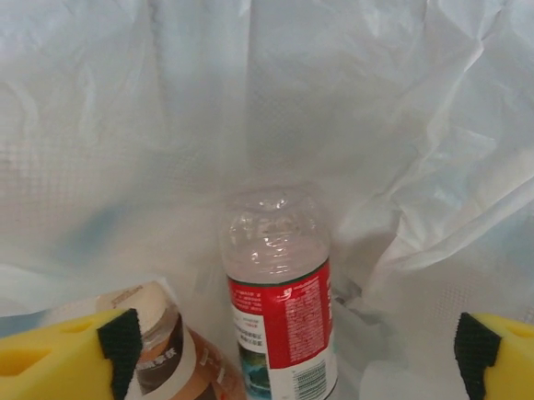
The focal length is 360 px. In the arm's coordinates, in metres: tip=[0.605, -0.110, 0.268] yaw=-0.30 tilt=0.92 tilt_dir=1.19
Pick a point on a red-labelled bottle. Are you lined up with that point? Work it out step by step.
Red-labelled bottle: pixel (281, 318)
Where the gripper would land, going straight down: (276, 351)
Error right in the image ≈ 0.001 m
Error up in the image ≈ 0.016 m
Image right, in the arm's axes = (cos(yaw), sin(yaw)) = (cos(-0.30), sin(-0.30)) = (0.955, -0.296)
Image up, in the arm's axes = (-sin(yaw), cos(yaw)) = (0.296, 0.955)
Move = error right × image right + error up × image up = 0.001 × (0.955, -0.296) + 0.016 × (0.296, 0.955) = (0.006, 0.015) m
New position = tip + move = (0.605, -0.110) + (0.006, 0.015) = (0.611, -0.095) m
Distance to move = √(0.006² + 0.015²) = 0.016 m
Lined up (within 0.02 m)? 0.016 < 0.02, so yes
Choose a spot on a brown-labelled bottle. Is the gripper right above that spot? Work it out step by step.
Brown-labelled bottle: pixel (170, 369)
Where the gripper would land, going straight down: (276, 351)
Error right in the image ≈ -0.058 m
Error up in the image ≈ -0.009 m
Image right, in the arm's axes = (cos(yaw), sin(yaw)) = (cos(-0.30), sin(-0.30)) = (0.955, -0.296)
Image up, in the arm's axes = (-sin(yaw), cos(yaw)) = (0.296, 0.955)
Move = error right × image right + error up × image up = -0.058 × (0.955, -0.296) + (-0.009) × (0.296, 0.955) = (-0.058, 0.009) m
New position = tip + move = (0.605, -0.110) + (-0.058, 0.009) = (0.547, -0.101) m
Distance to move = √((-0.058)² + 0.009²) = 0.059 m
Lined up (within 0.02 m)? 0.059 ≥ 0.02, so no
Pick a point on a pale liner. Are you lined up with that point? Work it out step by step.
Pale liner: pixel (414, 116)
Where the gripper would land, going straight down: (276, 351)
Error right in the image ≈ 0.047 m
Error up in the image ≈ 0.079 m
Image right, in the arm's axes = (cos(yaw), sin(yaw)) = (cos(-0.30), sin(-0.30)) = (0.955, -0.296)
Image up, in the arm's axes = (-sin(yaw), cos(yaw)) = (0.296, 0.955)
Move = error right × image right + error up × image up = 0.047 × (0.955, -0.296) + 0.079 × (0.296, 0.955) = (0.068, 0.062) m
New position = tip + move = (0.605, -0.110) + (0.068, 0.062) = (0.673, -0.048) m
Distance to move = √(0.068² + 0.062²) = 0.092 m
Lined up (within 0.02 m)? 0.092 ≥ 0.02, so no
